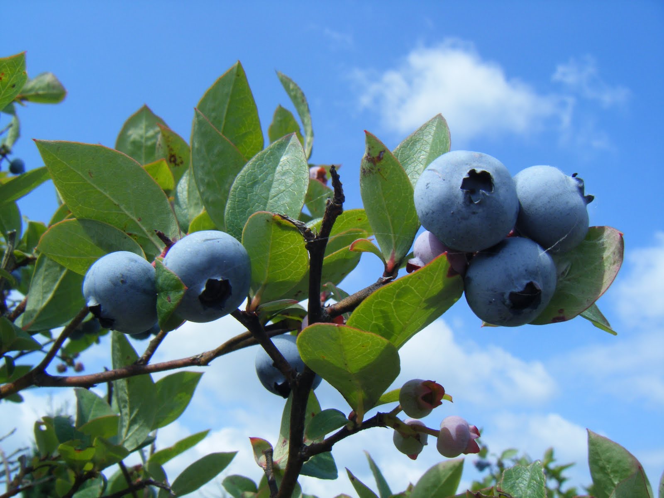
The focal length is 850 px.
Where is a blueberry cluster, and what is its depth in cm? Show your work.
Pixel: (499, 230)
Edge pixels: (429, 165), (555, 282)
Span in pixels = √((555 - 429)² + (282 - 165)²) = 172 px
Physical span ≈ 2.7 cm
Depth = focal length · physical span / span in pixels = 850 · 2.7 / 172 = 13.3 cm
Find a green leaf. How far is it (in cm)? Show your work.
Pixel: (111, 191)
Edge pixels: (36, 141), (176, 236)
Span in pixels = √((176 - 36)² + (236 - 141)²) = 169 px
Physical span ≈ 2.9 cm
Depth = focal length · physical span / span in pixels = 850 · 2.9 / 169 = 14.6 cm
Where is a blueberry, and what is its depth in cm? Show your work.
Pixel: (466, 200)
Edge pixels: (423, 172), (511, 229)
Span in pixels = √((511 - 423)² + (229 - 172)²) = 105 px
Physical span ≈ 1.6 cm
Depth = focal length · physical span / span in pixels = 850 · 1.6 / 105 = 13.0 cm
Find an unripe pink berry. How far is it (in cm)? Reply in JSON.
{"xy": [457, 438], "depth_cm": 14.8}
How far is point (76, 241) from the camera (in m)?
0.150
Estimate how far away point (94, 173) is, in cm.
14.6
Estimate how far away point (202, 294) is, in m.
0.133
